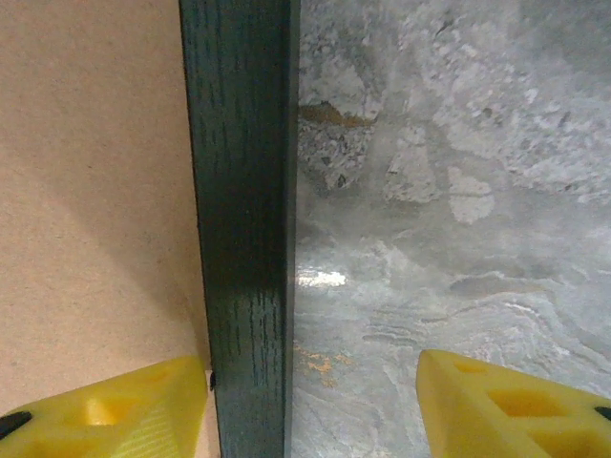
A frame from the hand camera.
<question>Give an estimate of the distance between the spot at (x=378, y=230) and the spot at (x=405, y=151). I need it in inches.</question>
<answer>0.9 in</answer>
<question>What's the z-distance of the spot at (x=405, y=151) from the camera in inches?</question>
<answer>3.7 in</answer>
<question>Is the spot at (x=378, y=230) nearer the camera than the spot at (x=201, y=185), or is it the reverse?</question>
<answer>the spot at (x=201, y=185)</answer>
<question>what's the real distance the spot at (x=484, y=225) to the spot at (x=201, y=185)
I need it in inches.</question>
<answer>2.9 in</answer>
<question>Please report the distance between the lens and the spot at (x=522, y=280). I need it in inches.</question>
<answer>4.2 in</answer>
